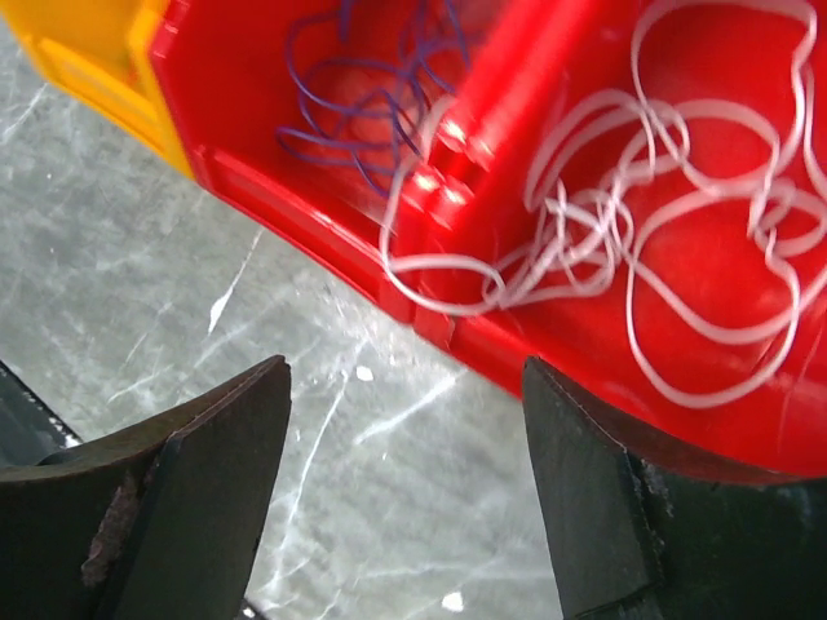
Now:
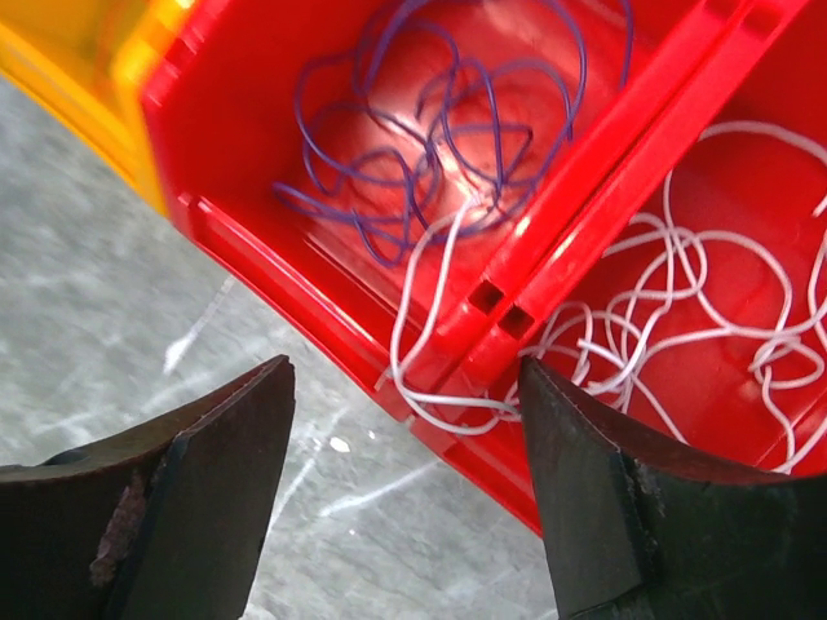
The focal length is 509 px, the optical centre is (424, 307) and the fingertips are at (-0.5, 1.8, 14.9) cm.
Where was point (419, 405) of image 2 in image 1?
[409, 288]
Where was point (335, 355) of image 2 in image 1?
[342, 273]
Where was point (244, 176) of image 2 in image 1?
[253, 132]
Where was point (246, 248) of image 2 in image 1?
[259, 191]
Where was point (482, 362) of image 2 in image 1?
[447, 219]
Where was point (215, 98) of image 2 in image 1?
[212, 53]
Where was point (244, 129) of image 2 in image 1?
[245, 84]
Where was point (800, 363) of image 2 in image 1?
[800, 220]
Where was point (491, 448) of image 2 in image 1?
[491, 332]
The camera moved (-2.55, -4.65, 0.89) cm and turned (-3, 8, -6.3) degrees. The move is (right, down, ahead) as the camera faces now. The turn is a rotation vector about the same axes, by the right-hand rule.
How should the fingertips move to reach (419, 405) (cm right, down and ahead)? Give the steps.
Match in image 1: (409, 288)
Lens distortion: small
With the camera's turn undone = (409, 288) rotated by (3, -8, 6.3) degrees = (341, 255)
Shift in y = 255 − 405 = -150 px
Pixels from centre = 255 − 307 = -52 px
Depth = (focal length × move down − pixels from centre × move ahead) / shift = (509 × (-4.65) − (-52) × 0.89) / (-150) = (-2366.85 − (-46.28)) / (-150) = -2320.57 / (-150) = 15.5 cm
Right of the camera = (x − centre x) × depth / focal length = (419 − 424) × 15.5 / 509 = -0.2 cm
Down from the camera = (y − centre y) × depth / focal length = (405 − 307) × 15.5 / 509 = 3.0 cm
Offset = (right, down, depth) − fingertips = (-0.2, 3.0, 15.5) − (-0.5, 1.8, 14.9) = (0.3, 1.2, 0.6) cm
Between the fingers? maybe
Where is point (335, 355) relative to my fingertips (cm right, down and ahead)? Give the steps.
Match in image 1: (342, 273)
Lens distortion: small
With the camera's turn undone = (342, 273) rotated by (3, -8, 6.3) degrees = (272, 231)
Shift in y = 231 − 355 = -124 px
Pixels from centre = 231 − 307 = -76 px
Depth = (focal length × move down − pixels from centre × move ahead) / shift = (509 × (-4.65) − (-76) × 0.89) / (-124) = (-2366.85 − (-67.64)) / (-124) = -2299.21 / (-124) = 18.5 cm
Right of the camera = (x − centre x) × depth / focal length = (335 − 424) × 18.5 / 509 = -3.2 cm
Down from the camera = (y − centre y) × depth / focal length = (355 − 307) × 18.5 / 509 = 1.7 cm
Offset = (right, down, depth) − fingertips = (-3.2, 1.7, 18.5) − (-0.5, 1.8, 14.9) = (-2.7, -0.1, 3.6) cm
Between the fingers? no
